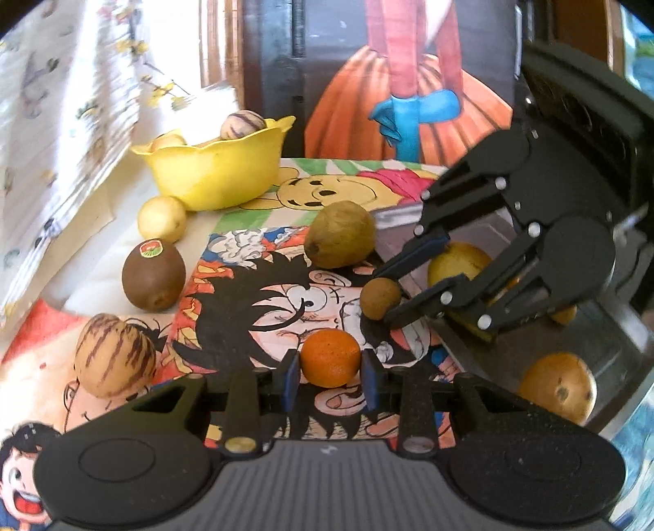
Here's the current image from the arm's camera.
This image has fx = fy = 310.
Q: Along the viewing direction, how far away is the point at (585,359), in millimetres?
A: Approximately 165 mm.
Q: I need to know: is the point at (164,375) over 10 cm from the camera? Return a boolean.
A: True
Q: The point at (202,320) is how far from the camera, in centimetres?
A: Its depth is about 20.6 cm.
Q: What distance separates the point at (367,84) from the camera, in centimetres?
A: Close to 61.0 cm.
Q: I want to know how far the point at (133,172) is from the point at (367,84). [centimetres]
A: Roughly 55.8 cm in a straight line.
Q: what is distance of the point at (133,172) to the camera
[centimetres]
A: Roughly 33.7 cm.
